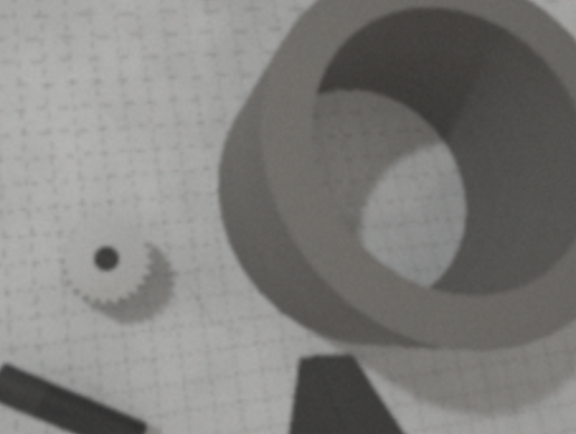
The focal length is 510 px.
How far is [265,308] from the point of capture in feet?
0.539

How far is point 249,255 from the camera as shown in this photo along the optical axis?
0.497ft

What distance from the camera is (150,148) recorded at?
0.533ft

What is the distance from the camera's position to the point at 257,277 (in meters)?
0.157

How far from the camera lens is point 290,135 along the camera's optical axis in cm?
12.6

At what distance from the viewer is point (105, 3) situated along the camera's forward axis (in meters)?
0.168

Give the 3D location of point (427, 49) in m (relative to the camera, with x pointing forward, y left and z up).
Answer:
(0.169, -0.039, 0.050)

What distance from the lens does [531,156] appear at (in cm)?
17.2

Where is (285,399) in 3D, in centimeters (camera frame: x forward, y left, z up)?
(16.0, 0.3, -5.7)

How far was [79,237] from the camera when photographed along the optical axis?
136mm
